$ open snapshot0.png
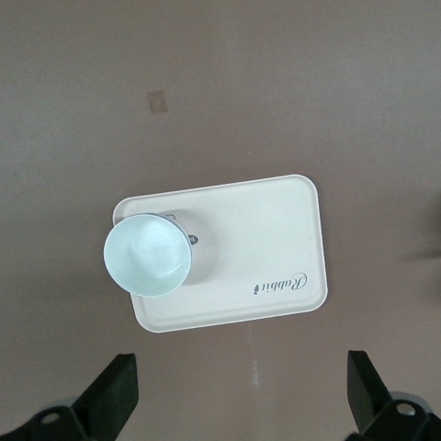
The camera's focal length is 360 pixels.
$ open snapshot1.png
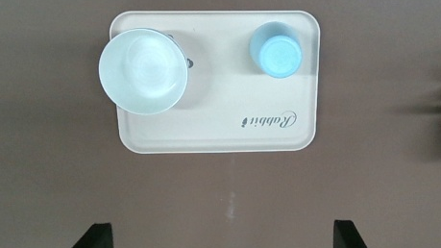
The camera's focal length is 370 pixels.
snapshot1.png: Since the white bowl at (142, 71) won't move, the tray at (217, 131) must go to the left in the image to meet it.
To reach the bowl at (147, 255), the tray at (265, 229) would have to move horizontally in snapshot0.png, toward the left.
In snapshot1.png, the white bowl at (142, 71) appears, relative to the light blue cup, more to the left.
